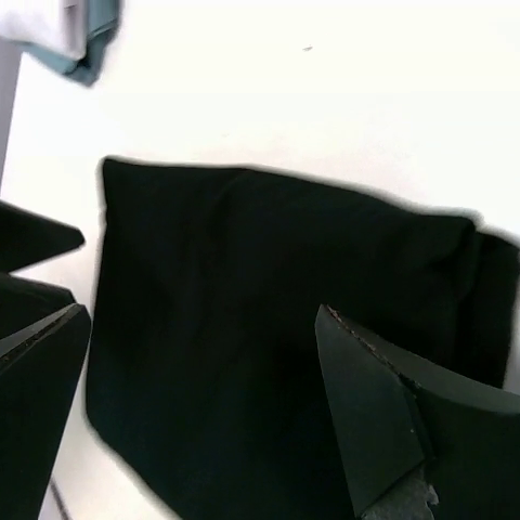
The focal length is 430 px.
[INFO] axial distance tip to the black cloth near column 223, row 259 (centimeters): 9
